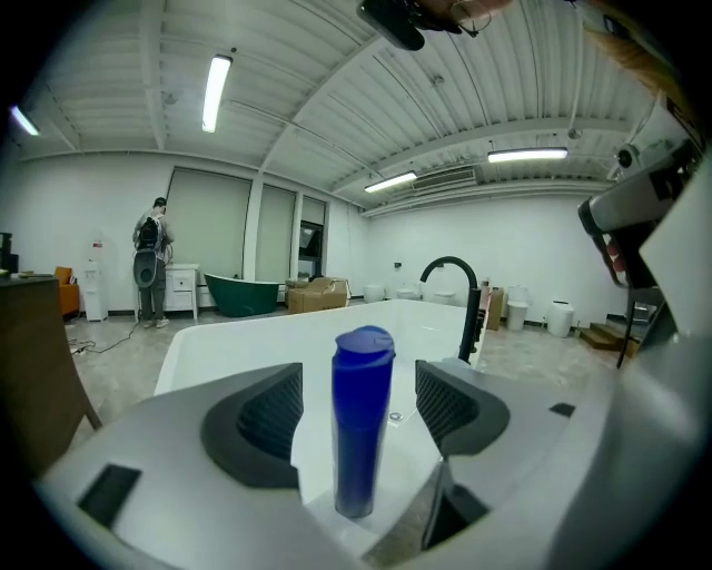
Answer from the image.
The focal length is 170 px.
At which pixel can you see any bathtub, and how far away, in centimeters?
[221, 347], 44 cm
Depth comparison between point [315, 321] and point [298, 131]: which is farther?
Looks like point [298, 131].
